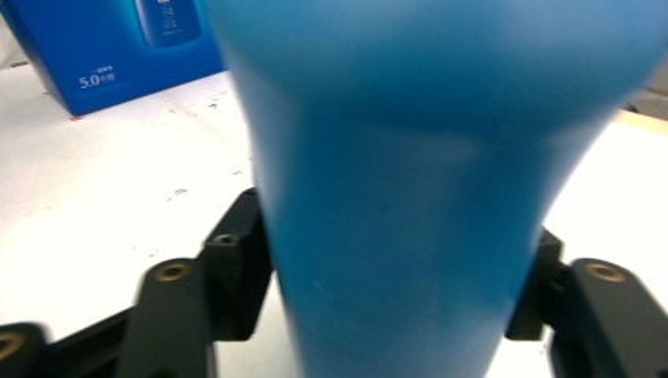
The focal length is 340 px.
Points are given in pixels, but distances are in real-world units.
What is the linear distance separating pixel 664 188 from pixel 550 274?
0.266m

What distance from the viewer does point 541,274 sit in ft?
0.249

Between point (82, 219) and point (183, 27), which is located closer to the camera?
point (82, 219)

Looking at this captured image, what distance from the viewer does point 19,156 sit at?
29.1 cm

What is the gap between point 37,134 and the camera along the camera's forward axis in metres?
0.320

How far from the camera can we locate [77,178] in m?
0.267

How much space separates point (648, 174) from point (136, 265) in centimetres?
37.3

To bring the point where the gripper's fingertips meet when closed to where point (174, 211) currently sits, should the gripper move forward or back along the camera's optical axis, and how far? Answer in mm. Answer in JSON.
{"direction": "forward", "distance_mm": 124}

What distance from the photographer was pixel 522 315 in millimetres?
80

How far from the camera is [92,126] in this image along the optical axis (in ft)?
1.081

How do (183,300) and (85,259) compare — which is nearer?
(183,300)

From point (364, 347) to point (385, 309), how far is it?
1.4 centimetres

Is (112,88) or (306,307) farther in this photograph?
(112,88)

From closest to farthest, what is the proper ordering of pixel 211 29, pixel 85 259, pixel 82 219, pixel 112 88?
pixel 85 259, pixel 82 219, pixel 112 88, pixel 211 29

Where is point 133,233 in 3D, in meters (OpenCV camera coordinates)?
(-0.130, 0.029, 0.222)

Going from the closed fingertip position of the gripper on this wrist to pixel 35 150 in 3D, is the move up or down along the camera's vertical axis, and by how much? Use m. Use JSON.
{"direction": "up", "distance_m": 0.043}

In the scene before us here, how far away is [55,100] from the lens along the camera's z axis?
1.221ft

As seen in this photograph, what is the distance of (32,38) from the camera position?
0.987 feet

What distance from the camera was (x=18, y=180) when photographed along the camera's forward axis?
0.266 m

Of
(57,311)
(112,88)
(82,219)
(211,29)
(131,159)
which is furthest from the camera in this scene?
(211,29)

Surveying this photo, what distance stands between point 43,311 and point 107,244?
0.153 feet

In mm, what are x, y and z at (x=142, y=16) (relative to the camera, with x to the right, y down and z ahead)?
(-194, -177, 347)

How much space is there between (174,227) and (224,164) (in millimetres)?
73

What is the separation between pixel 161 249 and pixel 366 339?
17.8 cm

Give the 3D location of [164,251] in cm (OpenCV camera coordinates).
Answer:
(-10.3, 3.8, 21.0)

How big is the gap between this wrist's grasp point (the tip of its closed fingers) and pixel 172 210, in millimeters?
174

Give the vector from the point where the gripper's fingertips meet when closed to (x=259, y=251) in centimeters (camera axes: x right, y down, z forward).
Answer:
(-2.7, 0.7, -2.9)
